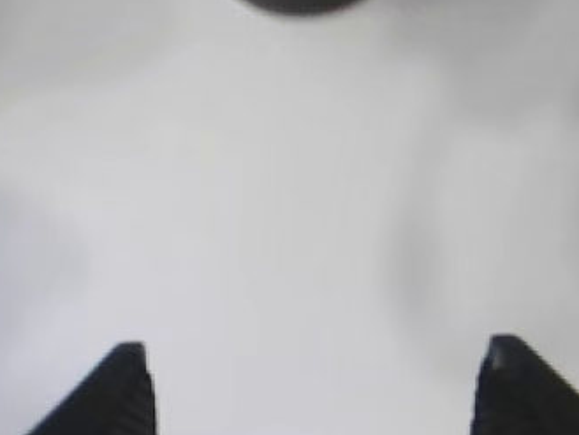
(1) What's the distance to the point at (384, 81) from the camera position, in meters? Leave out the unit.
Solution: 0.296
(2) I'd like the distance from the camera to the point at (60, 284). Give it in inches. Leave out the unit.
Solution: 12.8
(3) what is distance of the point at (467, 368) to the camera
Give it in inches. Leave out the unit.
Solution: 11.2
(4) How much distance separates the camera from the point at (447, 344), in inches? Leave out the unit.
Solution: 11.3
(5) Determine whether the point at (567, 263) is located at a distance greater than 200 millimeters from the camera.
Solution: yes
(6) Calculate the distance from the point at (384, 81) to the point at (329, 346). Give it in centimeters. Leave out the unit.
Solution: 9.3
